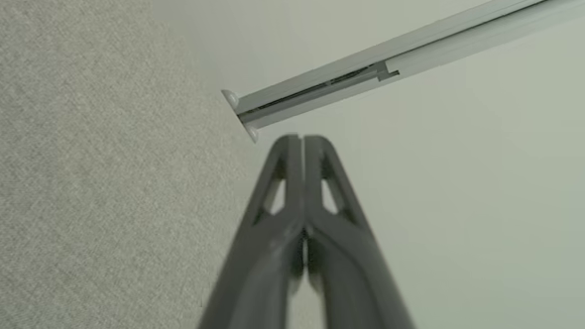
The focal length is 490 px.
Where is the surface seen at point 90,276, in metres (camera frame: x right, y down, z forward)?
(-0.089, 0.049, 0.224)

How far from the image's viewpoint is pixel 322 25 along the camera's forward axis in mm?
727

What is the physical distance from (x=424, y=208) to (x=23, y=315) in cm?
82.3

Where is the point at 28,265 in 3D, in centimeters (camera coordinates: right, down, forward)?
(-10.3, 3.9, 19.7)

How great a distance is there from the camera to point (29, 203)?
20.5 cm

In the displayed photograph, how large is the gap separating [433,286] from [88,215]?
94.9 centimetres

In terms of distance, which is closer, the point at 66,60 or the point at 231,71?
the point at 66,60

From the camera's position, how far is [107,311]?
227 millimetres

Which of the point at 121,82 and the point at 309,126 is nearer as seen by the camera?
the point at 121,82

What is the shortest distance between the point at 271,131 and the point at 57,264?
642mm

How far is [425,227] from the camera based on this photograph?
0.959 m

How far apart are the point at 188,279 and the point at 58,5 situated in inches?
6.66

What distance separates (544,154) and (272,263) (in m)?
0.885

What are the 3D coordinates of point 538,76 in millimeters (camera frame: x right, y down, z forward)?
(397, -140, 751)

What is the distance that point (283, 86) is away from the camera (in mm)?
800

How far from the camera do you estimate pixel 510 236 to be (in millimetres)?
958

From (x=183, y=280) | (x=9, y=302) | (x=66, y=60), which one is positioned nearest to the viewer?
(x=9, y=302)

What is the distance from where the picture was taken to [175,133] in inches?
12.96

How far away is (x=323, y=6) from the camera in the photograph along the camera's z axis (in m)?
0.708

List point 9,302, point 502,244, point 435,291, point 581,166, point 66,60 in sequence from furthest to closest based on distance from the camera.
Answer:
point 435,291, point 502,244, point 581,166, point 66,60, point 9,302

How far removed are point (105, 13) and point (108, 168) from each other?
0.109 meters

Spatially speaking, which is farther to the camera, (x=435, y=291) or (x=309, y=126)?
(x=435, y=291)

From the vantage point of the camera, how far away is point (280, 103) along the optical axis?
0.826 meters
